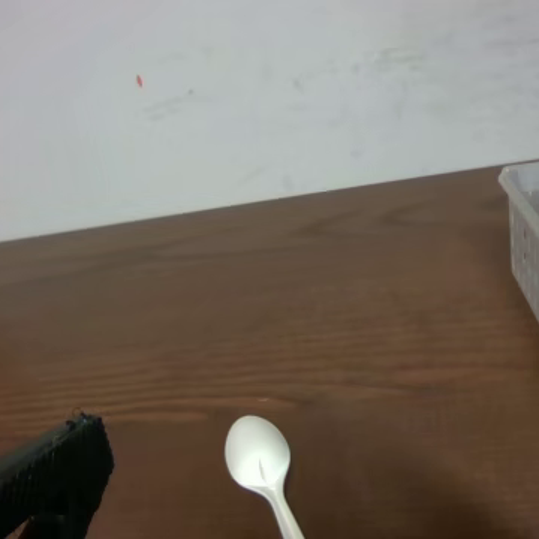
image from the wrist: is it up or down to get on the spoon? down
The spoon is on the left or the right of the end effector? left
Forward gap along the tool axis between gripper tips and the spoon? roughly 0.15 m
